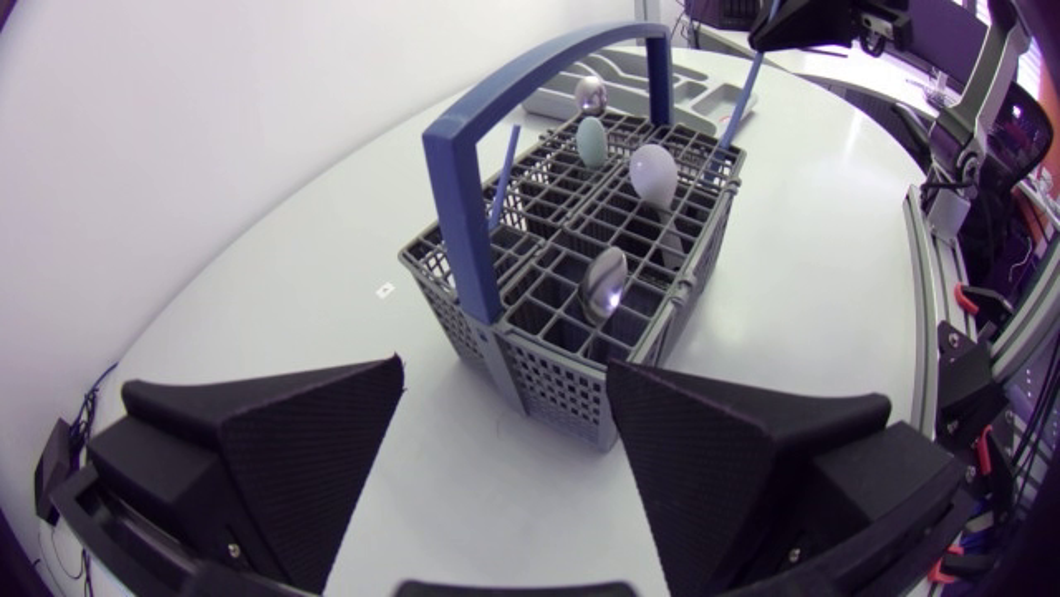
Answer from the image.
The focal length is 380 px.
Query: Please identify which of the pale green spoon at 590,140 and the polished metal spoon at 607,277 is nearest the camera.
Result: The polished metal spoon is nearer.
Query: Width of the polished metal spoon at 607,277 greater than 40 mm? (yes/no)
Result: no
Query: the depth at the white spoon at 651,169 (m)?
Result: Roughly 0.19 m from the viewpoint.
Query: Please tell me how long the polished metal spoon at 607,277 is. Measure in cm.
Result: Around 3 cm long.
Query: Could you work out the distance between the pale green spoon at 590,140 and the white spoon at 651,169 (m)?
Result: roughly 0.06 m
